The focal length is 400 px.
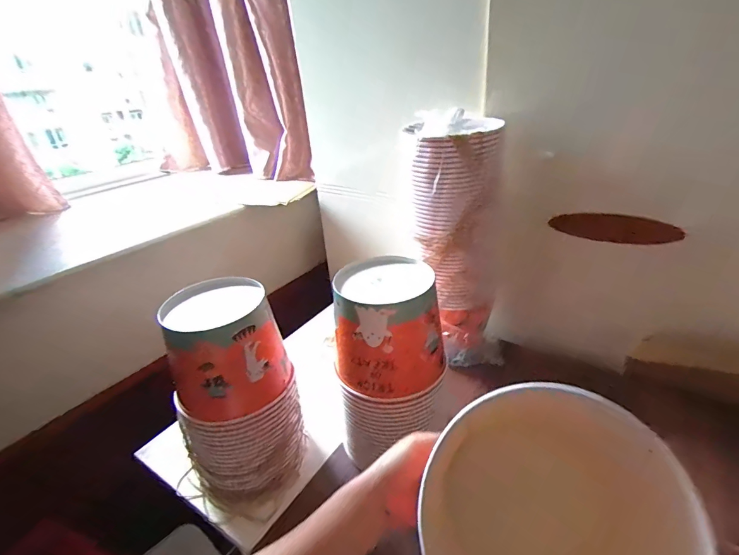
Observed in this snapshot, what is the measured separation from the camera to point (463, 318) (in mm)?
744

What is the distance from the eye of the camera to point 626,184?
0.82 m

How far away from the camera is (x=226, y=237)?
1.02 metres

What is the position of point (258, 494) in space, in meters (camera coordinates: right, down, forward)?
(-0.159, 0.308, 0.565)

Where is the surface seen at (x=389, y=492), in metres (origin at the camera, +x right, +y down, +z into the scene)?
(0.018, 0.194, 0.359)

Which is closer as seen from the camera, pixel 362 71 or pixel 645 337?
pixel 645 337

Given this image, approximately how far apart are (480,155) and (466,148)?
32 millimetres

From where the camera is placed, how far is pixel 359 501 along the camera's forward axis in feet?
1.17

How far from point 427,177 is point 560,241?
0.37m

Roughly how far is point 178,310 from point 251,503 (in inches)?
11.45

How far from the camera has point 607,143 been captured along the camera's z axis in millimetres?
810

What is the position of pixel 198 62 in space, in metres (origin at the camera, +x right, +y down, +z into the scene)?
(-0.643, -0.807, 1.494)

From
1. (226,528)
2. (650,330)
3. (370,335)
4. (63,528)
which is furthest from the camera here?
(63,528)

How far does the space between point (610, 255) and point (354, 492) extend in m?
0.71

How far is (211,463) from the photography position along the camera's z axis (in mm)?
539

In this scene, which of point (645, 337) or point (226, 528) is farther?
point (645, 337)

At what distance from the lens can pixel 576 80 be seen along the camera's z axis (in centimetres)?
78.2

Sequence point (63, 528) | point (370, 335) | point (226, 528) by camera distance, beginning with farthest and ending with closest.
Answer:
point (63, 528), point (226, 528), point (370, 335)

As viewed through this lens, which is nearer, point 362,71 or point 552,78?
point 552,78

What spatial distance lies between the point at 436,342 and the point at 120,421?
0.80 m

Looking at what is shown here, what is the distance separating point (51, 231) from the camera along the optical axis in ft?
3.83

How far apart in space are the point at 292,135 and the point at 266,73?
209 millimetres

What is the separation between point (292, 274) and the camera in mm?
1280
